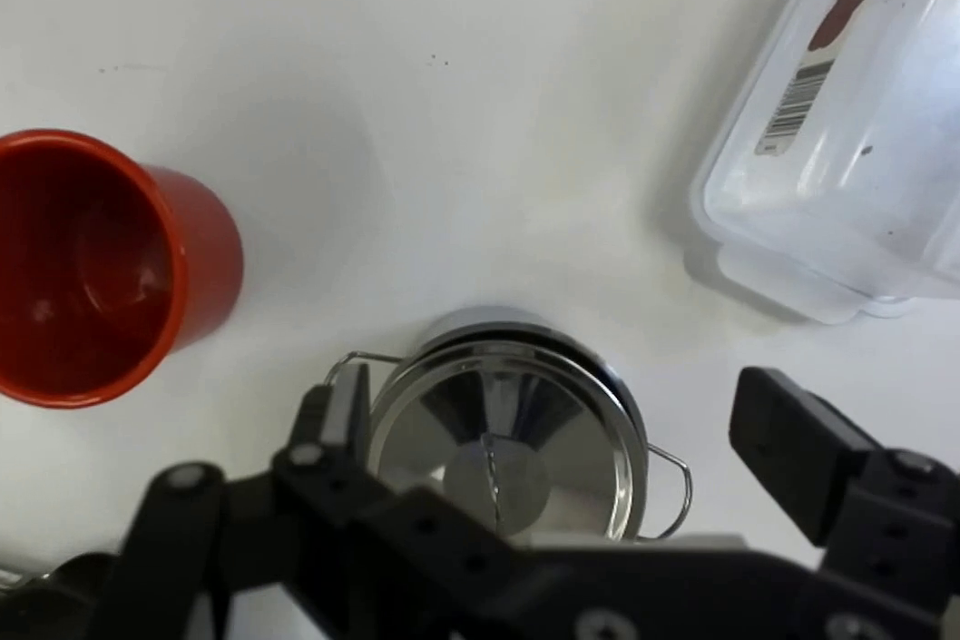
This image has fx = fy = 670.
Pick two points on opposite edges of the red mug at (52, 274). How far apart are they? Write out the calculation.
Real span ≈ 9.0 cm
Edge pixels: (13, 134), (90, 405)
Span in pixels = √((90 - 13)² + (405 - 134)²) = 282 px
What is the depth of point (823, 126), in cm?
25.2
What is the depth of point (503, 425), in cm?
21.7
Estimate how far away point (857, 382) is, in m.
0.282
